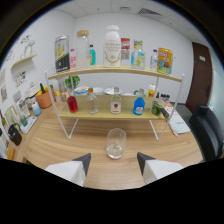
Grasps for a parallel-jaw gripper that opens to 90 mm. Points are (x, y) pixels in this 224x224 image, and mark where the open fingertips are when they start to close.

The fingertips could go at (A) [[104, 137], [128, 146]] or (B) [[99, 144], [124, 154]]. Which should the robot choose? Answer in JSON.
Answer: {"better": "A", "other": "slips"}

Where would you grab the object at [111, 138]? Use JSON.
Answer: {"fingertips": [[104, 139], [128, 141]]}

